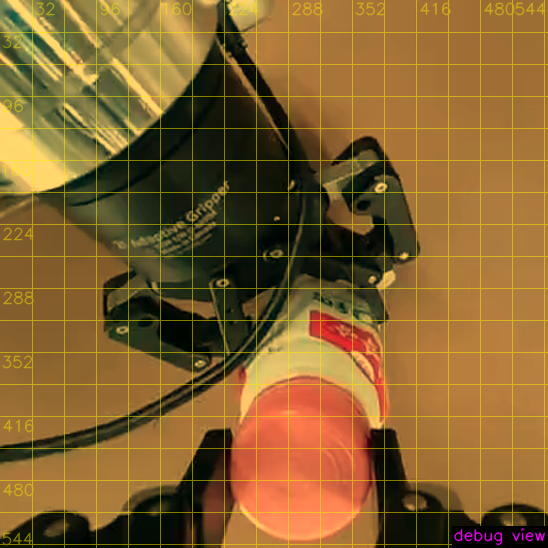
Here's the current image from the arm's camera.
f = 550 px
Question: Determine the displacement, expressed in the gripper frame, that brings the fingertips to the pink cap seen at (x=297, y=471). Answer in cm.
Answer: left by 0.2 cm, down by 0.1 cm, back by 0.9 cm

